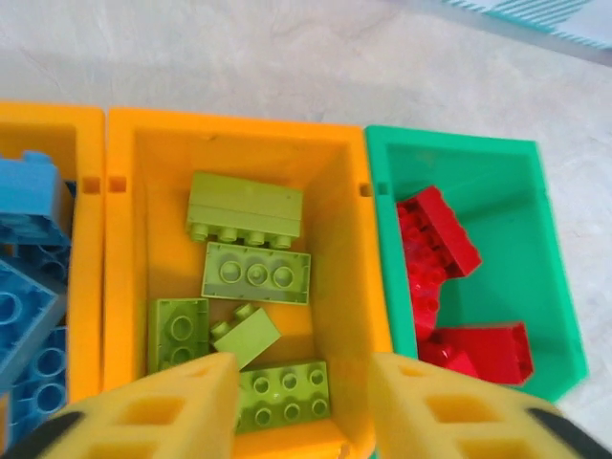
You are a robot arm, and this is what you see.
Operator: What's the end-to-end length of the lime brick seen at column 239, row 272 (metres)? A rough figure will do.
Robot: roughly 0.06 meters
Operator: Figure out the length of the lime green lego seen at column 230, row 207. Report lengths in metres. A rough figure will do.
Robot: roughly 0.06 meters
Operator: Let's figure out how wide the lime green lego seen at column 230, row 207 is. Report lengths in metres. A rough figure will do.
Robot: roughly 0.03 meters
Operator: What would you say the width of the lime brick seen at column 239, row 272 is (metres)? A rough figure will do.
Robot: roughly 0.03 meters
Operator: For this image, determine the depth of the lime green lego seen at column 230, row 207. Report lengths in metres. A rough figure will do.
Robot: roughly 0.21 meters
